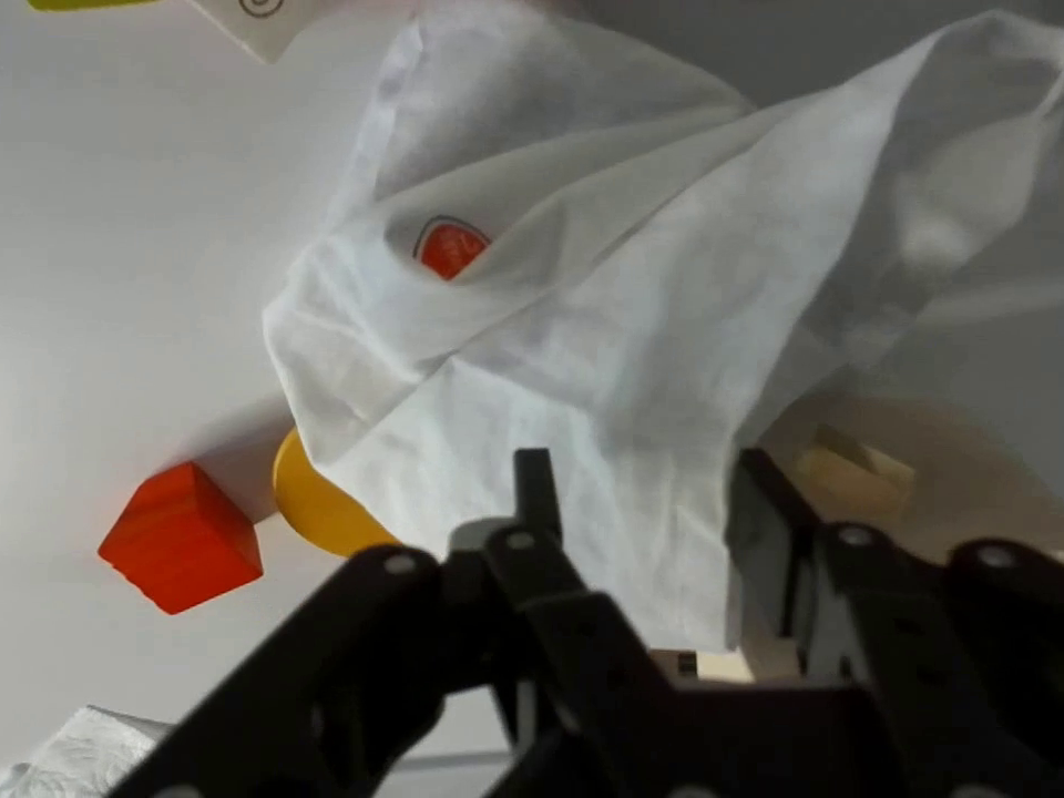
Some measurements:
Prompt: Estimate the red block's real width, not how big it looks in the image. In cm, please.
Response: about 5 centimetres

